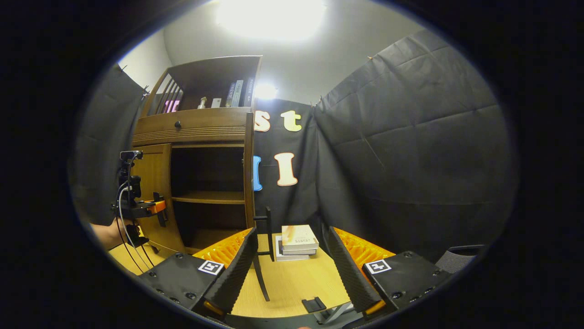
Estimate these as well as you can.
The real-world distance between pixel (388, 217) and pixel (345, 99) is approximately 971 millimeters.
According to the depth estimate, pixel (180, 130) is 417 millimeters from the camera.
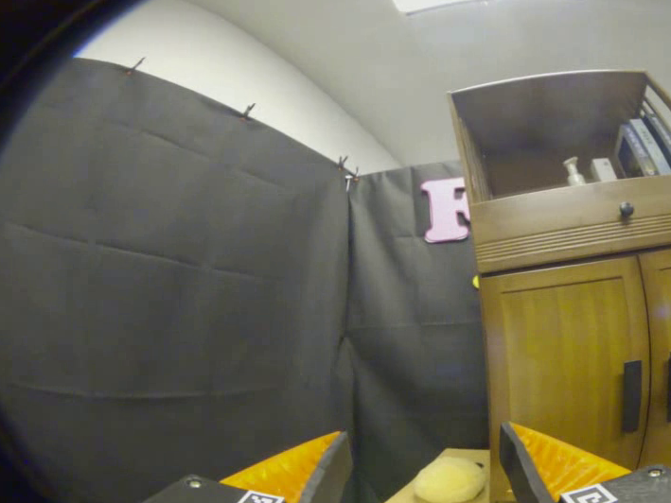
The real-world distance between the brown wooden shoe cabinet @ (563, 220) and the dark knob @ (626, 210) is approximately 107 millimeters.
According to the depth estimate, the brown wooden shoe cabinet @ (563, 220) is 363 millimeters from the camera.
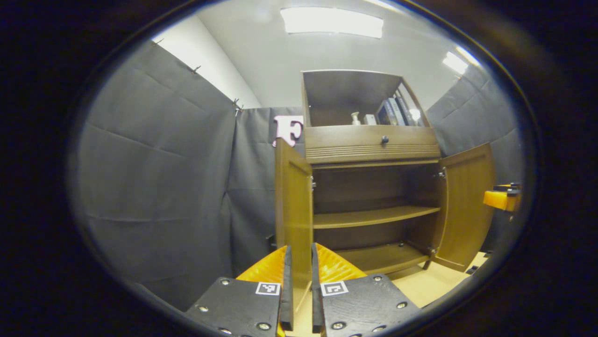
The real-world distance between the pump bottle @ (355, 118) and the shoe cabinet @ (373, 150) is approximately 412 millimeters.
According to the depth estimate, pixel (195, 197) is 721 millimeters from the camera.
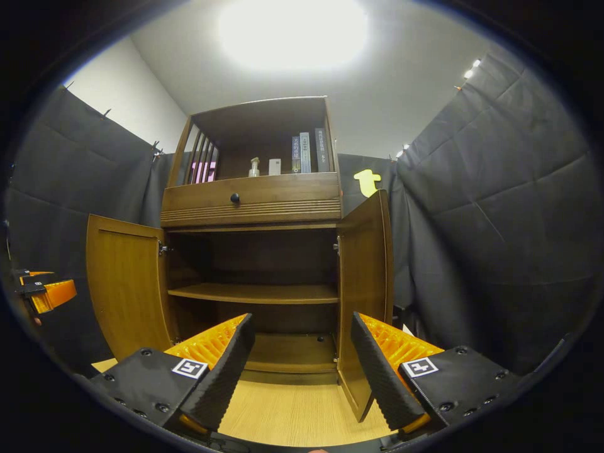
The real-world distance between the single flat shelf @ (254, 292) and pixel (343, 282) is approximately 297 millimeters.
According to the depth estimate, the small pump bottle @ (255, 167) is 825 millimeters from the camera.
